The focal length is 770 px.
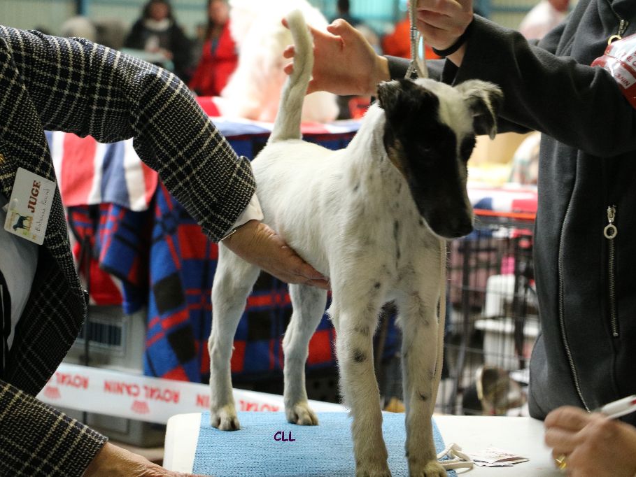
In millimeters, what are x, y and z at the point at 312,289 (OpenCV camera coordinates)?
(-12, 106, 1593)

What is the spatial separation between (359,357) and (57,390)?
7.44 ft

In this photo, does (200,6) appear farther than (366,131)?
Yes

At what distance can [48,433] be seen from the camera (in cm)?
99

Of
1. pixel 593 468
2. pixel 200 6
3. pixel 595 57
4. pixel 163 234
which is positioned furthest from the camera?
pixel 200 6

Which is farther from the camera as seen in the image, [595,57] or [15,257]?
[595,57]

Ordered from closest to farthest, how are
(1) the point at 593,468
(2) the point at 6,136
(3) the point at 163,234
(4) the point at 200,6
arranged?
1. (1) the point at 593,468
2. (2) the point at 6,136
3. (3) the point at 163,234
4. (4) the point at 200,6

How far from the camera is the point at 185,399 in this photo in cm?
275

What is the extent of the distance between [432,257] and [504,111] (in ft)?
0.85

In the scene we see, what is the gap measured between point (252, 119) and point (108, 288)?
866 mm

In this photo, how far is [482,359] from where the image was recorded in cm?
394

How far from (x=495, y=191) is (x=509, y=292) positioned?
62 centimetres

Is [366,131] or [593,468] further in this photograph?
[366,131]

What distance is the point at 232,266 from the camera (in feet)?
5.11

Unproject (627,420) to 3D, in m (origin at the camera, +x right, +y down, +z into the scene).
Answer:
(0.58, 0.34, 1.46)

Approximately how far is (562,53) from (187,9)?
6.93m

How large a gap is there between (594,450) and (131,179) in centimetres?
215

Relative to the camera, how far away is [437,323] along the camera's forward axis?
4.19ft

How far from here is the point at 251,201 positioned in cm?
142

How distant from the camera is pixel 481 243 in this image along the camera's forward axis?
3930mm

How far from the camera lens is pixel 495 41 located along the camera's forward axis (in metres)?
1.18

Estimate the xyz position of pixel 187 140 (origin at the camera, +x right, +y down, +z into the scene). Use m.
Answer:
(-0.23, -0.17, 1.33)

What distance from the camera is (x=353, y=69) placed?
1.54 meters
